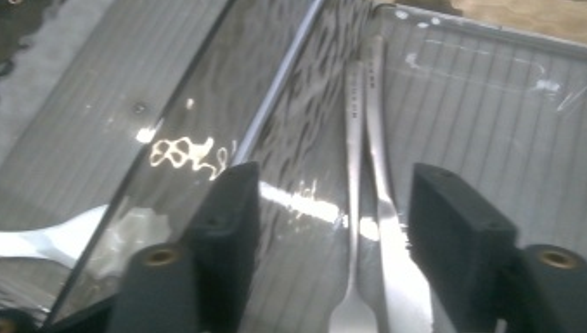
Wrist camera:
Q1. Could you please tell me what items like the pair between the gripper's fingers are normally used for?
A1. They are normally used for eating or serving food.

Q2. In this picture, how far from the camera is the spot near (x=355, y=219)? A rough figure will do. Say it as you would aloud.
A2. one hundred ninety-seven millimetres

Q3. how far between point (x=208, y=313) and point (x=449, y=285)
A rough figure will do. Say it as you would aloud.
A3. fifty-one millimetres

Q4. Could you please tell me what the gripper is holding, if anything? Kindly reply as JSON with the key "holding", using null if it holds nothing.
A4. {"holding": null}

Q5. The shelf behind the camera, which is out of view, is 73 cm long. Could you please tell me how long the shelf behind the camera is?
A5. 73 cm long

Q6. closer to camera: the spot near (x=393, y=252) or point (x=506, y=290)?
A6. point (x=506, y=290)

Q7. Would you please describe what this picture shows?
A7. Two dark gripper fingers are open above a shiny, ribbed grey tray in which two slender metal utensils lie side by side, with a white object and another ribbed section to the left.

Q8. Next: point (x=437, y=61) or point (x=449, y=285), which is closer to the camera?
A8. point (x=449, y=285)

